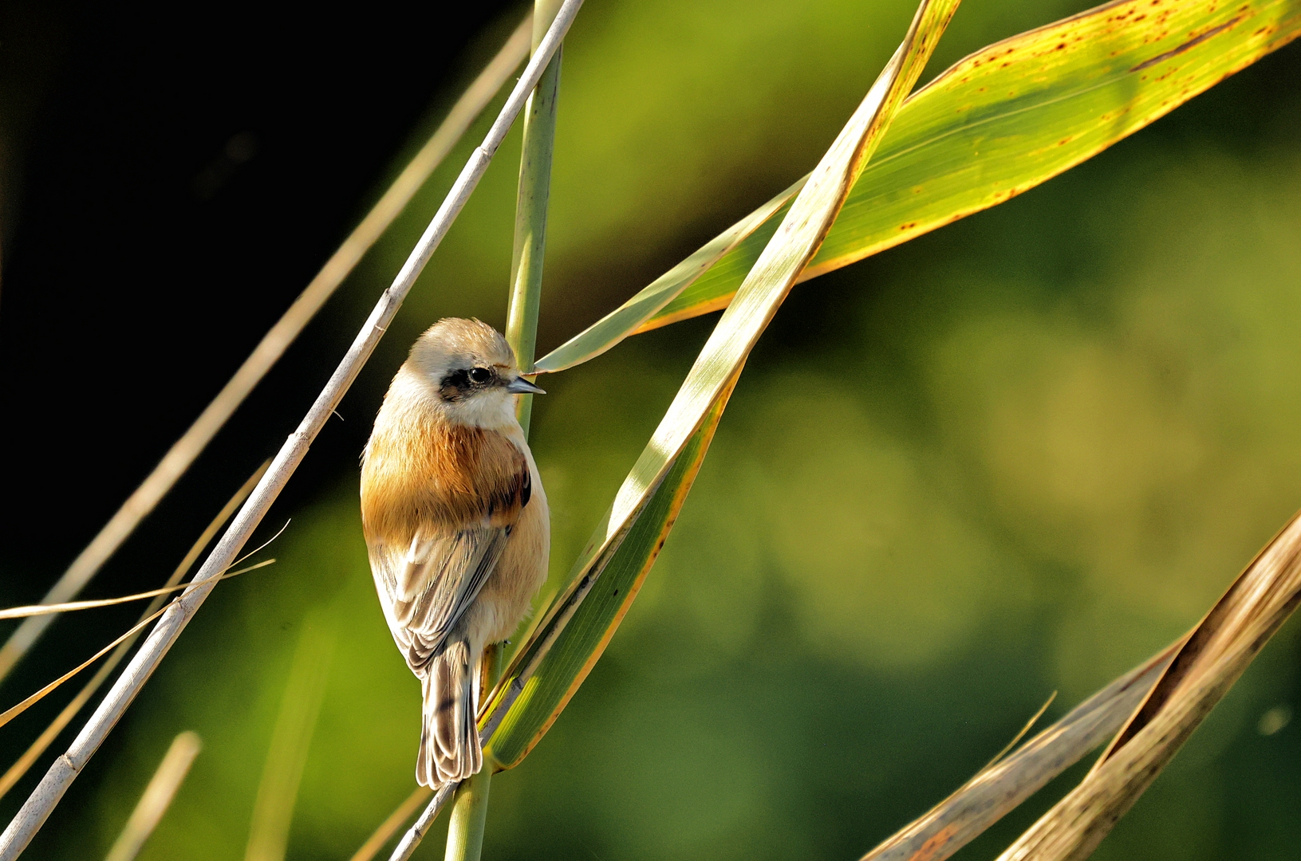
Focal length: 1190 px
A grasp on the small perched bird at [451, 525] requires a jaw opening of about 4.2 centimeters.
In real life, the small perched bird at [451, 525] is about 10.3 centimeters long.
